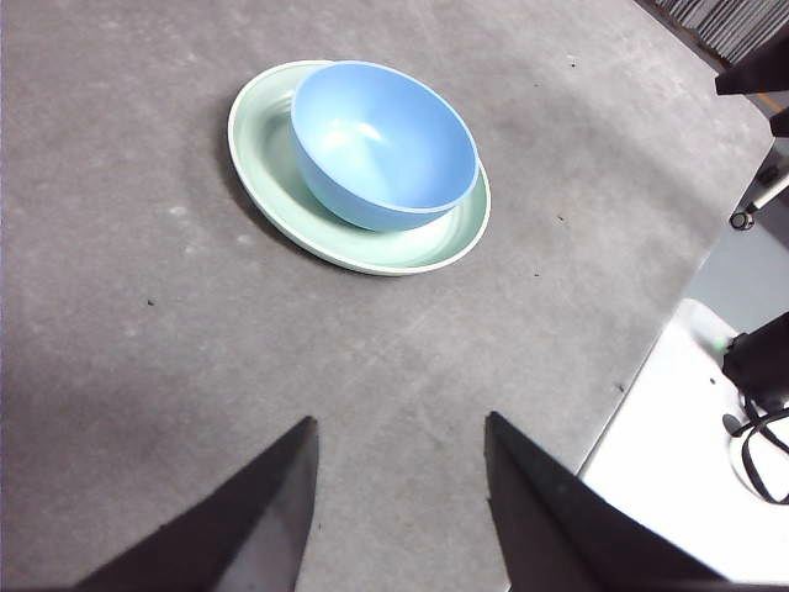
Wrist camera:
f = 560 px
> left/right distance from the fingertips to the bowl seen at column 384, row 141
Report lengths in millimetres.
17 mm left
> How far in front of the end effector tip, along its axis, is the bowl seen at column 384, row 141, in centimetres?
approximately 36.0 cm
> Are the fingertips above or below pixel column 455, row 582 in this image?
above
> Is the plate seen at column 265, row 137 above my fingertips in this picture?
yes
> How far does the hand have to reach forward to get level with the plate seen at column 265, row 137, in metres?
approximately 0.321 m
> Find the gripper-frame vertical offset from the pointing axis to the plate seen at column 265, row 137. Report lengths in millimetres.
36 mm up
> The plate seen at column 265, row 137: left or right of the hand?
left
